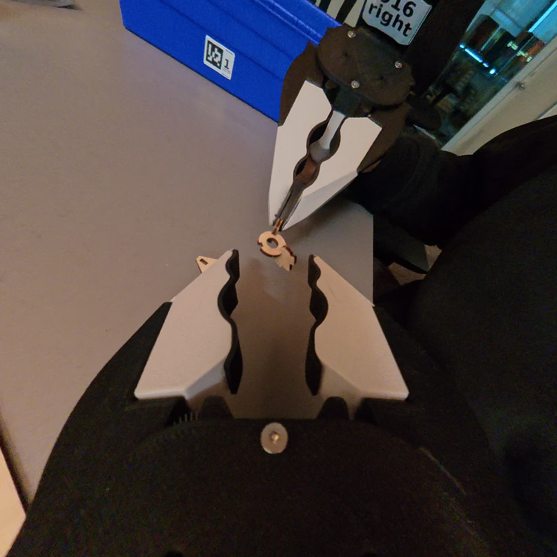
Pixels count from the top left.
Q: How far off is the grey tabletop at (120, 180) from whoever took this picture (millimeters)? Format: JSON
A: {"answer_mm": 196}
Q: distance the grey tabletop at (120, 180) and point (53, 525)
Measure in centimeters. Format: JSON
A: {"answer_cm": 22}
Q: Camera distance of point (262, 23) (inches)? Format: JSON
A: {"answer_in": 11}
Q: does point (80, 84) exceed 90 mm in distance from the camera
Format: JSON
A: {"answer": true}
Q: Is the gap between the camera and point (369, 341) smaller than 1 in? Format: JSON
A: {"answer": false}
